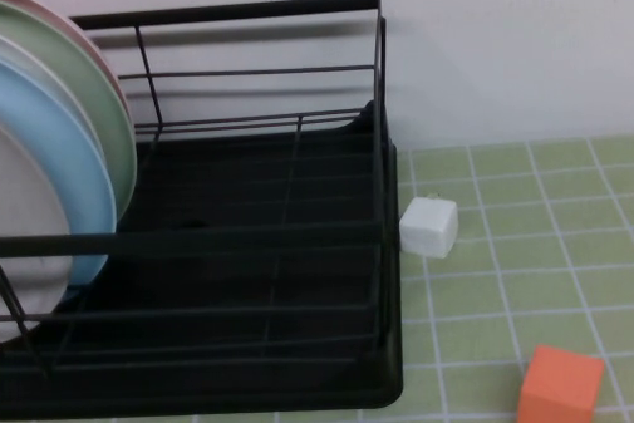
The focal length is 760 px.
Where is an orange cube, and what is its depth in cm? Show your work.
Pixel: (559, 393)
Edges: (521, 388), (595, 406)
Span in pixels = √((595 - 521)² + (406 - 388)²) = 76 px
Actual span ≈ 3.7 cm
Depth = focal length · actual span / span in pixels = 760 · 3.7 / 76 = 37.0 cm
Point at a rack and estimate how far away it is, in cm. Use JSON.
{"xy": [231, 11], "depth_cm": 60.1}
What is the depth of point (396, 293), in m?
0.481
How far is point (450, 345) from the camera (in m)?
0.465
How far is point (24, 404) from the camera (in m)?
0.441
